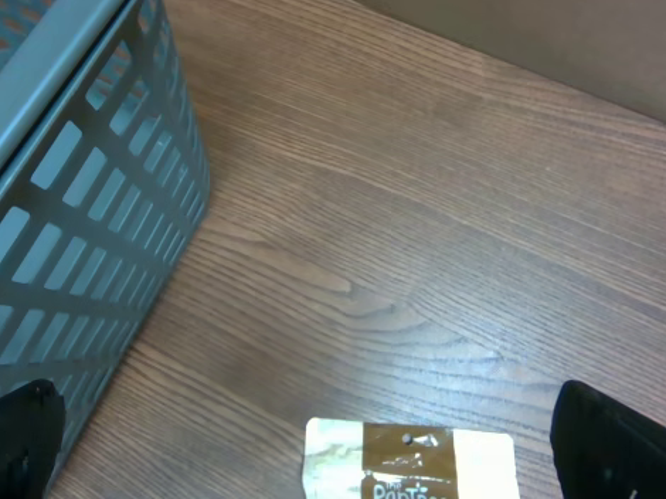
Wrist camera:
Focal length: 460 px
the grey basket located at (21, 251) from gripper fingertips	13 cm.
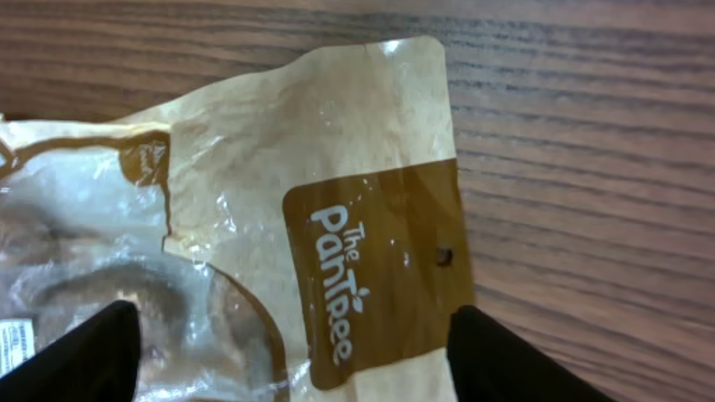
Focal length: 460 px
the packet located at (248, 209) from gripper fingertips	7 cm.
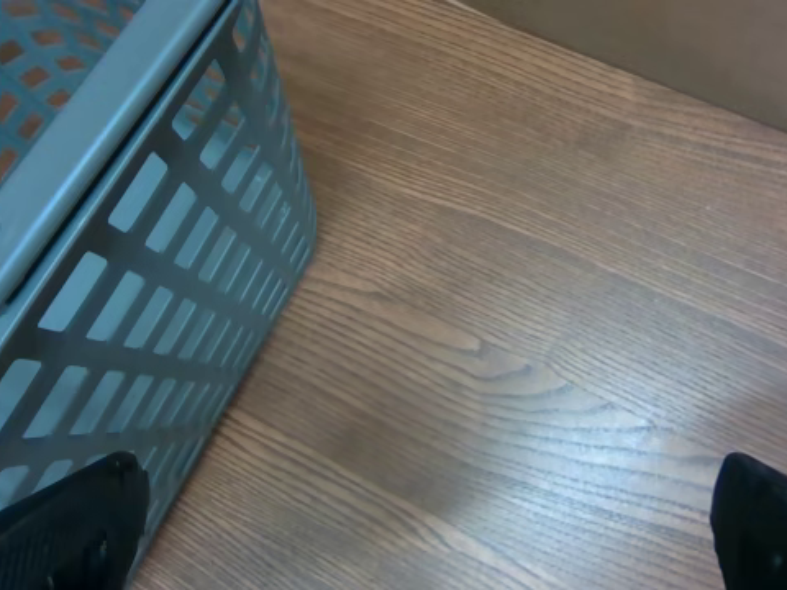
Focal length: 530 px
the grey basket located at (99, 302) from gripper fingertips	13 cm.
